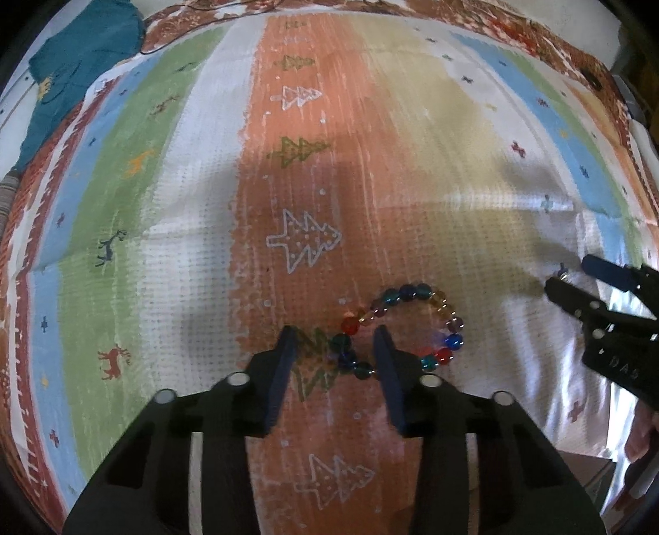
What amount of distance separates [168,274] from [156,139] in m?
0.136

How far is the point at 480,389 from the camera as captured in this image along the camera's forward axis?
117 millimetres

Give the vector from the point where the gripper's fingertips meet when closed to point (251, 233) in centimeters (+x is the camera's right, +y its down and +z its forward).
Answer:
(-4.7, -5.7, 0.8)

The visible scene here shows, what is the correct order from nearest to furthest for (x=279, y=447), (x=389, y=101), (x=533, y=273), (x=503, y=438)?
(x=503, y=438)
(x=279, y=447)
(x=533, y=273)
(x=389, y=101)

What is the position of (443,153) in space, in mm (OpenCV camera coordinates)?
(80, -86, 158)

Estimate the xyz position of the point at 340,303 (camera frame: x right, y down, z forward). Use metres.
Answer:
(0.003, 0.016, 0.131)

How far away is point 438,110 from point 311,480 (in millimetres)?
279

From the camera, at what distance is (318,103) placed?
17.1 cm

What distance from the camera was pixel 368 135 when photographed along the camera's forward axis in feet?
0.531

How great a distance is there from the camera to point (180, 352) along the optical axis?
117 millimetres

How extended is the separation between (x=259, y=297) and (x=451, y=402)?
0.337 ft

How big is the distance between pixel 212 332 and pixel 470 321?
143mm

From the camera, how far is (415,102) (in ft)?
0.576

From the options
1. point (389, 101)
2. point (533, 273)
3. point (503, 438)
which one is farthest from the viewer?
point (389, 101)

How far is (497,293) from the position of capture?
0.132 metres

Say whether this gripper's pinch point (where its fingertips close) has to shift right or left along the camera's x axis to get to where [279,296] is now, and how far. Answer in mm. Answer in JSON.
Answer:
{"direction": "left", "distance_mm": 28}

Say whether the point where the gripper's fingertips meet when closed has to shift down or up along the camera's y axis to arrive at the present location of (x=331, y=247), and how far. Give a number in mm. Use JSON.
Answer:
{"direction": "up", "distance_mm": 48}

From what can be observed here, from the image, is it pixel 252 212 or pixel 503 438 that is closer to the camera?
pixel 503 438

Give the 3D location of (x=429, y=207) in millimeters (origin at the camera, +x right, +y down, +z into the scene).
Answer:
(59, -40, 146)

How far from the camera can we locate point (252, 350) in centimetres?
12.0

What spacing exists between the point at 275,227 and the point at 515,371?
172 mm

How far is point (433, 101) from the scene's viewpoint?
0.177 meters

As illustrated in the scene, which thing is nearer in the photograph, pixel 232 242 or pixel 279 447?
pixel 279 447

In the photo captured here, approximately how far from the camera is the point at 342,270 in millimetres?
136

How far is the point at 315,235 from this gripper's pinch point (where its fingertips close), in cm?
5.7

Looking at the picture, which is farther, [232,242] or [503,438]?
[232,242]

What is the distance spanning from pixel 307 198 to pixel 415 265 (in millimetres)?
74
